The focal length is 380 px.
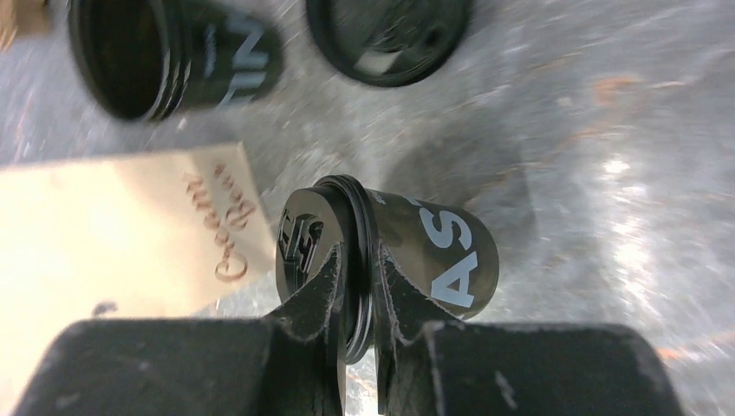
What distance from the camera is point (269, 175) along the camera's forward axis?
31.0 centimetres

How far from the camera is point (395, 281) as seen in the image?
0.10m

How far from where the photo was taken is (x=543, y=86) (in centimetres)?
20.1

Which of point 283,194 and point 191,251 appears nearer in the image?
point 191,251

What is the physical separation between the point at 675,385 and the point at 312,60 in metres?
0.30

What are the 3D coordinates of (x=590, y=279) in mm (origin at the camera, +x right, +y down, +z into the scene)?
(129, 40, 214)

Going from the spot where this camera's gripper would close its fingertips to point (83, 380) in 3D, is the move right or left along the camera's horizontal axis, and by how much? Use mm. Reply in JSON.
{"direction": "left", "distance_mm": 22}

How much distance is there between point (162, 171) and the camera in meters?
0.25

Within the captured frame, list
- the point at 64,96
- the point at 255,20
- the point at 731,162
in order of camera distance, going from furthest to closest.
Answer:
the point at 64,96 → the point at 255,20 → the point at 731,162

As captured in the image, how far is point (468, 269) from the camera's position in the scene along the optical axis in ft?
0.63

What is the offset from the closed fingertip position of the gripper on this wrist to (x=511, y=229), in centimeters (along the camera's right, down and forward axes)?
(9.1, -0.5, 7.8)

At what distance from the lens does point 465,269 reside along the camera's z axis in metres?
0.19

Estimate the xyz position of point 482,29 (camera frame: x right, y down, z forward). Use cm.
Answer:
(6.5, -10.0, 20.8)

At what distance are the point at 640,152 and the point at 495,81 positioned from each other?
3.24 inches

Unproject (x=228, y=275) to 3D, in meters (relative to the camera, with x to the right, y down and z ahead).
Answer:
(-0.102, 0.049, 0.277)

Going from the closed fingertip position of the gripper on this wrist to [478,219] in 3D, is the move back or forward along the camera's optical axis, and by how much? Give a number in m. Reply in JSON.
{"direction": "forward", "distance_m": 0.079}

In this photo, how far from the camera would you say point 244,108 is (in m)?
0.30

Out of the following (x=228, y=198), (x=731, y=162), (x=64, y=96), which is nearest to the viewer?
(x=731, y=162)

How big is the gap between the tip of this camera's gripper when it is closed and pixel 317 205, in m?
0.03

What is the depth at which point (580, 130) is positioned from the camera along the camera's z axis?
19.8cm

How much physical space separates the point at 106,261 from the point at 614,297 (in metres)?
0.29

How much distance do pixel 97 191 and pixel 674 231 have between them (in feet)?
1.04

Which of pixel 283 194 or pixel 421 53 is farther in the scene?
pixel 283 194

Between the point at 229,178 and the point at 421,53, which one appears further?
the point at 229,178

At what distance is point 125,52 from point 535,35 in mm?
243

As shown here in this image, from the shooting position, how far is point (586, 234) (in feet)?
0.69

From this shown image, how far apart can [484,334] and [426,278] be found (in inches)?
5.38
